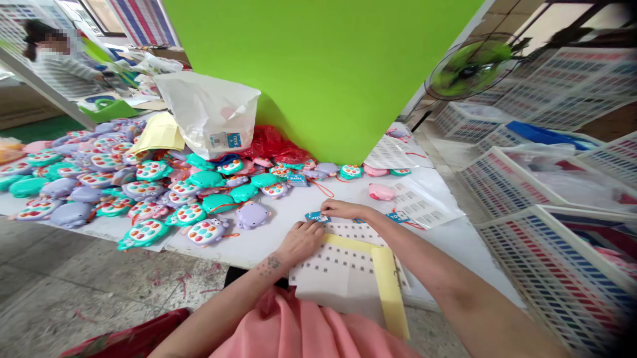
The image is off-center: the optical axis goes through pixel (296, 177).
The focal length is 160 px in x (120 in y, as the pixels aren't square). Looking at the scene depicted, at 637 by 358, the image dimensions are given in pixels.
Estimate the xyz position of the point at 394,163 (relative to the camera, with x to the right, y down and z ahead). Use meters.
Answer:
(0.385, -0.074, 0.606)

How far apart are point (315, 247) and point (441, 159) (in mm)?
2422

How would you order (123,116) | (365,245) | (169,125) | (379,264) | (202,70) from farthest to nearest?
(202,70) > (123,116) > (169,125) > (365,245) > (379,264)

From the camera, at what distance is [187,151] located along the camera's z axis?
49.7 cm

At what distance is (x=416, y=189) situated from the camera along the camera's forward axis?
1.795 ft

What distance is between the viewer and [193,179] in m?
0.44

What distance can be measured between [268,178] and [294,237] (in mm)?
237

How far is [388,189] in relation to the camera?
1.701ft

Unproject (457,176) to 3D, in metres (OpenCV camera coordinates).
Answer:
(1.807, -0.016, 1.729)

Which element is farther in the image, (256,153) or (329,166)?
(329,166)

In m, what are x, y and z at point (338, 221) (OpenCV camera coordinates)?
(0.122, 0.167, 0.447)

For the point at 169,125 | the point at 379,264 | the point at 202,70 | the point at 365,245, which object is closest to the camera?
the point at 379,264

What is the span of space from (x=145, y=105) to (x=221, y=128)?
1.12 meters

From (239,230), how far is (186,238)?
13.4cm

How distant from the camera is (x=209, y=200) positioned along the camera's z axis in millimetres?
453

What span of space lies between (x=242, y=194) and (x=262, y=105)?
14.26 inches

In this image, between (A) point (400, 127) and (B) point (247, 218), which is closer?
(B) point (247, 218)

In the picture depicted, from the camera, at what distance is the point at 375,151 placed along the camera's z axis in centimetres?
66.9

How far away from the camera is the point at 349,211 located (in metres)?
0.37

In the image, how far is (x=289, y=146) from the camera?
57.4 centimetres

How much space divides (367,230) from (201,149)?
563 millimetres

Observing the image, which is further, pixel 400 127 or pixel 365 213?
pixel 400 127

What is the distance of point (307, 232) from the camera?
14.36 inches
